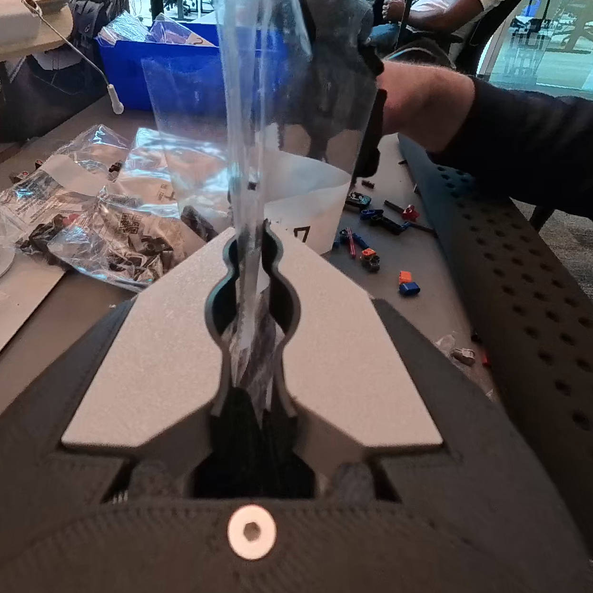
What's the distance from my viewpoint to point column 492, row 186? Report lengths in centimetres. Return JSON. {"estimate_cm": 44.5}
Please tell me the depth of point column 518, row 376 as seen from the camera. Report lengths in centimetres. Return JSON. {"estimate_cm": 26.3}
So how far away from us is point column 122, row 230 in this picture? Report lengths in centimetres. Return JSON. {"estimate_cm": 28.4}
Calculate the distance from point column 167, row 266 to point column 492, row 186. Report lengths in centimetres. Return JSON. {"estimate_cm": 36.8}
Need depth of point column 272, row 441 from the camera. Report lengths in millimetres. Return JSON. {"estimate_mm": 213}
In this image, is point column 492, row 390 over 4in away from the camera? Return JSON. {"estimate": true}
